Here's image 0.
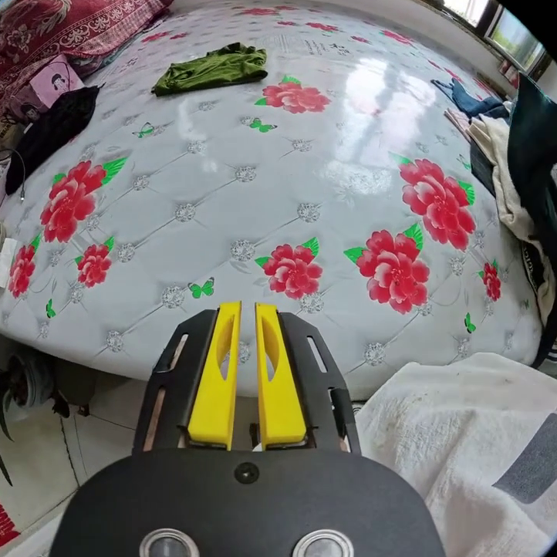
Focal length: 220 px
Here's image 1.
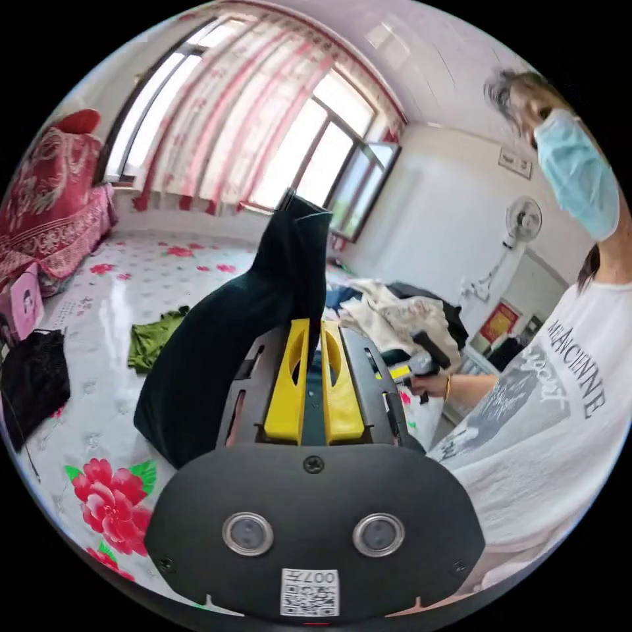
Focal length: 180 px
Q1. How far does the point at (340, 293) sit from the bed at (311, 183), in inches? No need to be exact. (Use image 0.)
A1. 7 inches

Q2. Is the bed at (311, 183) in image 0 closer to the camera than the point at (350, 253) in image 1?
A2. Yes

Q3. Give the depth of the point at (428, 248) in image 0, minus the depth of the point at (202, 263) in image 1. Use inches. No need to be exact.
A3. -25 inches

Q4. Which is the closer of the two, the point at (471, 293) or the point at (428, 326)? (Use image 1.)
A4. The point at (428, 326)

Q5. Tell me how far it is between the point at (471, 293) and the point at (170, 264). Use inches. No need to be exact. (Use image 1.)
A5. 100 inches

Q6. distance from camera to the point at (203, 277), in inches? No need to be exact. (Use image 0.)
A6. 11 inches

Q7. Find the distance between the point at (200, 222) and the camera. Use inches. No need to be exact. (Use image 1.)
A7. 48 inches

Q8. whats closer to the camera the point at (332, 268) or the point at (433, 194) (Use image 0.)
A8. The point at (332, 268)

